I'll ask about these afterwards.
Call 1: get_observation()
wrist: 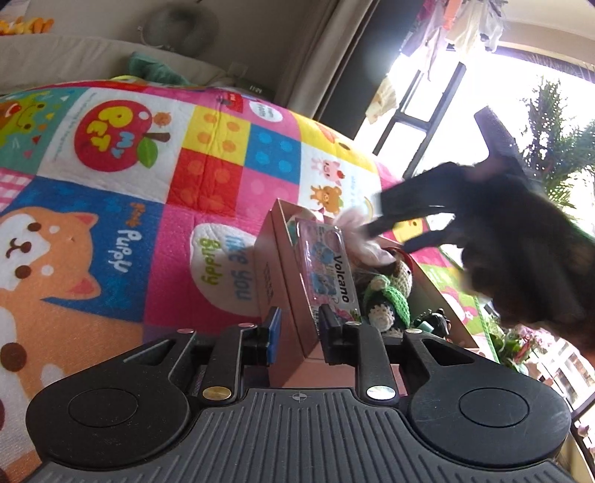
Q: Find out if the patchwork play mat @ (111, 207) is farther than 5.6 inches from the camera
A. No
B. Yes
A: B
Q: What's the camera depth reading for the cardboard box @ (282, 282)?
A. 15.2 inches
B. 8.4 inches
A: B
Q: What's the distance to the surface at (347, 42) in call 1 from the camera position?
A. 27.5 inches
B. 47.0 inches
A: A
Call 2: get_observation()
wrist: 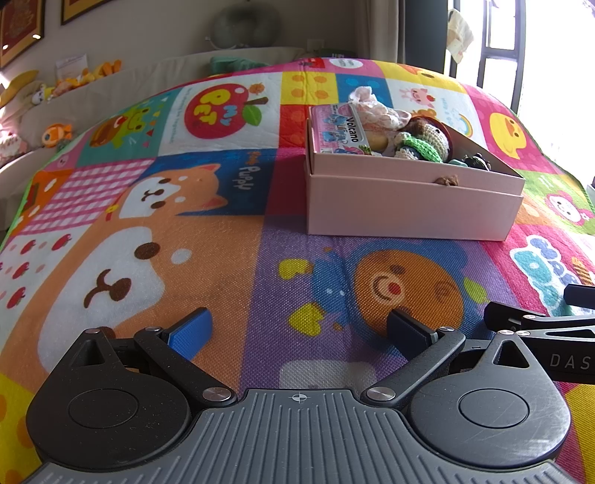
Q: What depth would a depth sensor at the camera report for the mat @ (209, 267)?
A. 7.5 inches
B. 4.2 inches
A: A
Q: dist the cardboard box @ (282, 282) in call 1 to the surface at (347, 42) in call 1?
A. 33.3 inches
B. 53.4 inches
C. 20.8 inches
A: A
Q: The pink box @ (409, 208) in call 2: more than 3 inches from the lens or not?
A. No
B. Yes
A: B
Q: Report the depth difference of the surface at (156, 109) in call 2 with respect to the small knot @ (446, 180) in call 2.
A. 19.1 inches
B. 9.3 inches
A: B
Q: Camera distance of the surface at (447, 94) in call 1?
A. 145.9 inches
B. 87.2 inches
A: B
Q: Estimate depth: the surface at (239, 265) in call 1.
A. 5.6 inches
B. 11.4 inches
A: B
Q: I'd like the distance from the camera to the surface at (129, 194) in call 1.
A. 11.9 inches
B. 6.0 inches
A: A
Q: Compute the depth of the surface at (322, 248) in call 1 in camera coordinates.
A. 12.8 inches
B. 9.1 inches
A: B
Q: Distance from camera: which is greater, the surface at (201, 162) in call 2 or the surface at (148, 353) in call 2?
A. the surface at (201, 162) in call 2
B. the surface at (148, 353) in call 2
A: A
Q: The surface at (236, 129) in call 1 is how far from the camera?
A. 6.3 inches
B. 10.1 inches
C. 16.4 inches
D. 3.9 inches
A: C
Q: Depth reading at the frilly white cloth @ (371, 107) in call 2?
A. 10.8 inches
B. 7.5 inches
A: A
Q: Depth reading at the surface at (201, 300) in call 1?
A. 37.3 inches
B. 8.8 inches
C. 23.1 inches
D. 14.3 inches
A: B
